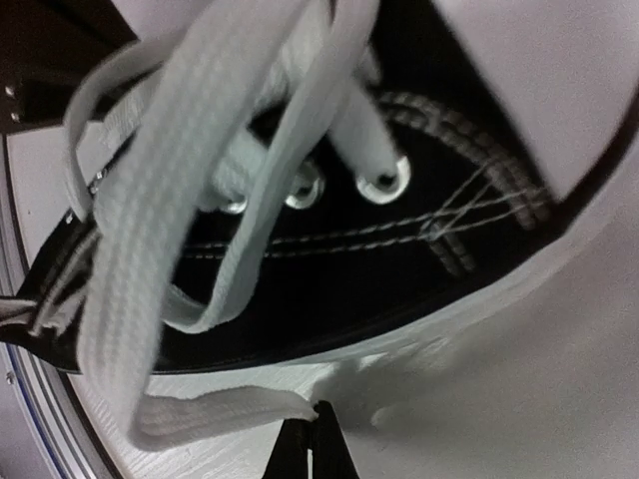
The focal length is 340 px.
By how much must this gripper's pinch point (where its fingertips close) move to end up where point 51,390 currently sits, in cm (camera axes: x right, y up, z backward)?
(-17.0, -4.6, -6.8)

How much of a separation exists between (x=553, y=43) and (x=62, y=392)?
28.9 centimetres

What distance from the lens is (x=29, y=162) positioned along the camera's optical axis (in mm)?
210

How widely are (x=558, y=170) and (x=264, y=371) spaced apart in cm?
10.4

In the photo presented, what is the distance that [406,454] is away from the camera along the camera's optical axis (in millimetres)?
84

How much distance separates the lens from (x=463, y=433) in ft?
0.255

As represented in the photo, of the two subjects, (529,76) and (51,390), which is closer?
(529,76)

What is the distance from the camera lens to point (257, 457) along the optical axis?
10.5 cm

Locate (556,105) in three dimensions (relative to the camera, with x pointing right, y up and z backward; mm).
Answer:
(65, 36, -70)

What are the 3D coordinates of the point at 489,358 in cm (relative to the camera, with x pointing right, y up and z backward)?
(4.5, -3.0, -7.7)

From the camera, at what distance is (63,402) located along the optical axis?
0.161 meters

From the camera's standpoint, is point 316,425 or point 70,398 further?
point 70,398

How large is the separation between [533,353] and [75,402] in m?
0.234

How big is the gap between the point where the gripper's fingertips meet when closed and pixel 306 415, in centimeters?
1.2

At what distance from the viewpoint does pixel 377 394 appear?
0.089 metres

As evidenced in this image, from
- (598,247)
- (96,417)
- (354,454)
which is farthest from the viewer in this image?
(96,417)

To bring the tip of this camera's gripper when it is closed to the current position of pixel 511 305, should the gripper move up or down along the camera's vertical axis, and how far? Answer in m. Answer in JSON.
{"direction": "up", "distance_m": 0.035}

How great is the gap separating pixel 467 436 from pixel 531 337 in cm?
3.2

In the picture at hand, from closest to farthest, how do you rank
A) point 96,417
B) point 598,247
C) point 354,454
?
point 598,247
point 354,454
point 96,417

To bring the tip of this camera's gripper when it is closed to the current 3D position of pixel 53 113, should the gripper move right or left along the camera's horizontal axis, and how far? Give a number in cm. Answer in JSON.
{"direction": "left", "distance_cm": 9.9}

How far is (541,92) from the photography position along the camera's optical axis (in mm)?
72

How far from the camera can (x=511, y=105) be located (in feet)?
0.248

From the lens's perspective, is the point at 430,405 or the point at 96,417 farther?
the point at 96,417

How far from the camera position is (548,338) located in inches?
2.77

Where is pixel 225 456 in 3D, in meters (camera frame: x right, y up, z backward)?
(-0.033, -0.083, -0.111)

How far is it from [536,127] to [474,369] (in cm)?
6.5
